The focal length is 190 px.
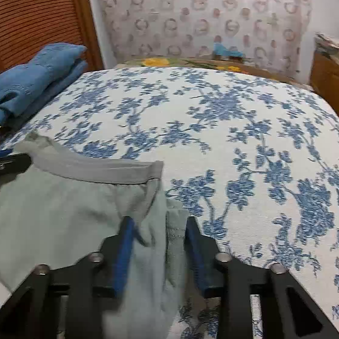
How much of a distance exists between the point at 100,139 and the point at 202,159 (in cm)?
11.4

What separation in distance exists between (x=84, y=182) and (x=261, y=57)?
2.044m

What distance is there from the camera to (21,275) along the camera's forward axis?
0.290 ft

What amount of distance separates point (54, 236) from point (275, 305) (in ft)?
0.466

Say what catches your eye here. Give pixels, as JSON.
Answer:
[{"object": "slatted wooden door", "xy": [9, 29]}]

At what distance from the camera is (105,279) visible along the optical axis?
0.061 metres

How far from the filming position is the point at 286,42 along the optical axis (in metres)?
1.257

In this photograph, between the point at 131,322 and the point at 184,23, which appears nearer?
the point at 131,322

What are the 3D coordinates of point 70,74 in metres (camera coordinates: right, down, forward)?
(-0.217, -0.214, 0.335)

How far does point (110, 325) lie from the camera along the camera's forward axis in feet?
0.247

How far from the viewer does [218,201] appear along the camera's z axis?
14.0 centimetres

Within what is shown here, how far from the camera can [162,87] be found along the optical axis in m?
0.277

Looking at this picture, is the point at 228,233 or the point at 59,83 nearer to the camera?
the point at 228,233

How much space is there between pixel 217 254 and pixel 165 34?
2.113m

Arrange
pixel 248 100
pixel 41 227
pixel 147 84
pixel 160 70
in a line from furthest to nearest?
pixel 160 70, pixel 147 84, pixel 248 100, pixel 41 227

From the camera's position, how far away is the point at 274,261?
104 millimetres

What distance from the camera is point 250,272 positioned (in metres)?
0.065

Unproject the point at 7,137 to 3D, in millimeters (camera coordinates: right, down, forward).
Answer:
(-290, -61, 238)
